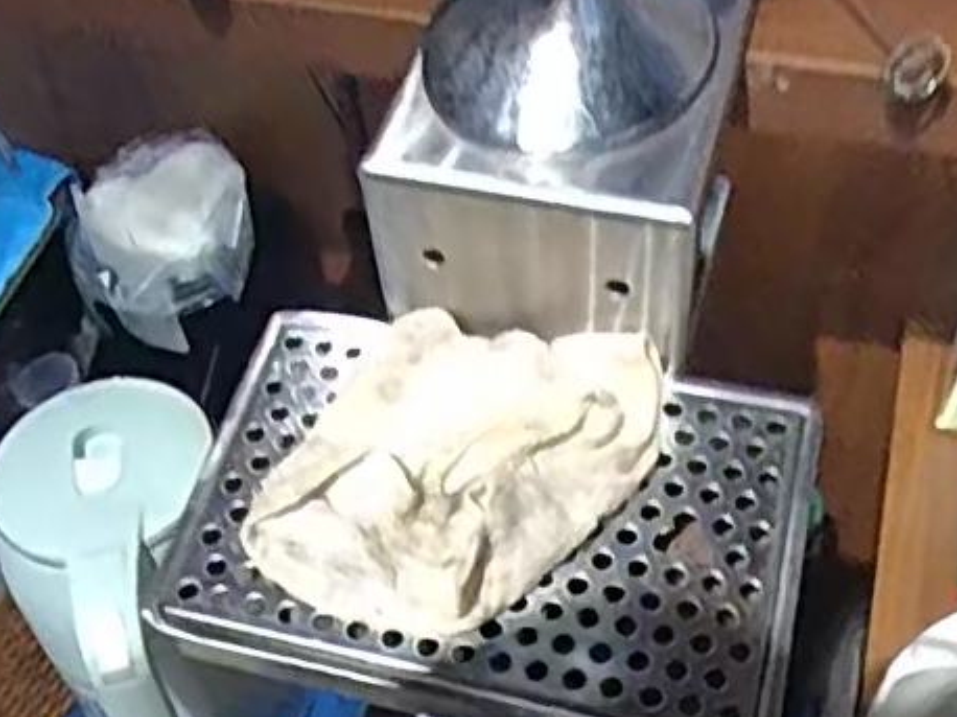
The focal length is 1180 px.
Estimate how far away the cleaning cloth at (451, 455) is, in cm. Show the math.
Endpoints: (340, 621), (631, 332)
Physical span ≈ 15.9 cm
Apparent span = √((631 - 340)² + (621 - 332)²) = 410 px
Distance = focal length × physical span / apparent span = 1180 × 15.9 / 410 = 45.8 cm
